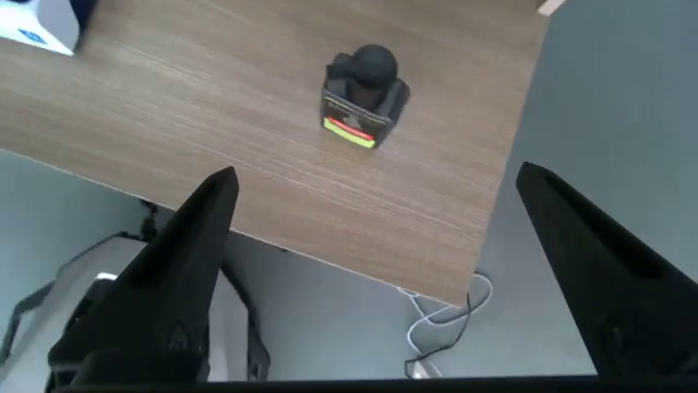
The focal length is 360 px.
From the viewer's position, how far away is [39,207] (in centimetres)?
99.7

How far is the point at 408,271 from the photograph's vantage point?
368 mm

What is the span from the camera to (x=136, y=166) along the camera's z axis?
34.3 centimetres

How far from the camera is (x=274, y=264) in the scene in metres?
1.06

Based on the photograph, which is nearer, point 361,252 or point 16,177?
point 361,252

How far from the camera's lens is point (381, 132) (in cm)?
31.6

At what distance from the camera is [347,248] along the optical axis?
0.36 meters

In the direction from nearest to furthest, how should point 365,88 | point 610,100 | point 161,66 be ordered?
point 365,88, point 161,66, point 610,100

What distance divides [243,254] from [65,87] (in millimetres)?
764

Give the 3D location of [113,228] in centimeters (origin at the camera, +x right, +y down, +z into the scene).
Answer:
(-67.0, 9.4, 101.1)

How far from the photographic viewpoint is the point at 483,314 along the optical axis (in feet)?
3.67

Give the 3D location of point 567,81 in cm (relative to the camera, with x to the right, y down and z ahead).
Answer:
(76.6, -39.8, 121.4)

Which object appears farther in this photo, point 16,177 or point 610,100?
point 610,100

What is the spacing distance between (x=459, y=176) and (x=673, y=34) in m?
1.54

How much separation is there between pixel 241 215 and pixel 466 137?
9.85 inches

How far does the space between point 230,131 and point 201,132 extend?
0.095 feet

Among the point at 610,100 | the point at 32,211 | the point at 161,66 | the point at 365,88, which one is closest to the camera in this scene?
the point at 365,88

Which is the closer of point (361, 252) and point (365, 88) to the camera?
point (365, 88)

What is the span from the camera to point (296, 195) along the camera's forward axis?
0.36m

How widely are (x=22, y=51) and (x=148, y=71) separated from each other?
0.12m

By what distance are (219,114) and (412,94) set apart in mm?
202

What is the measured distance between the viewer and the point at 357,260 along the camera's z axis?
0.36m

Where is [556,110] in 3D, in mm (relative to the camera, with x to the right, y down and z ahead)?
(718, -292, 1200)
